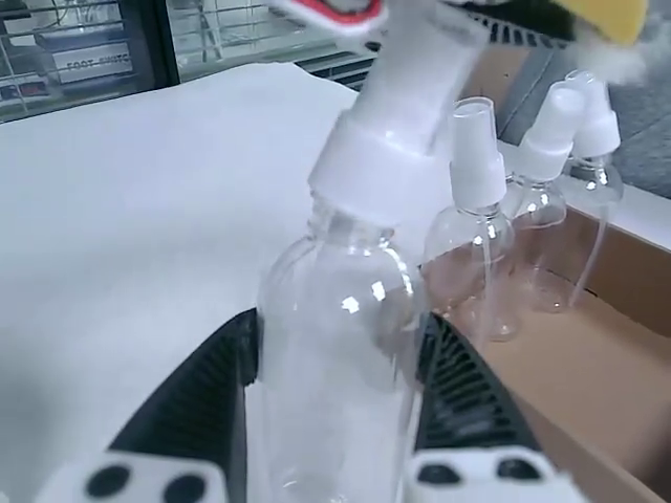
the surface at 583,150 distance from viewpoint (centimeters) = 25.8
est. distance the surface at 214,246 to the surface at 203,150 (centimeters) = 16.7
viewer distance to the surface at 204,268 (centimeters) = 35.3
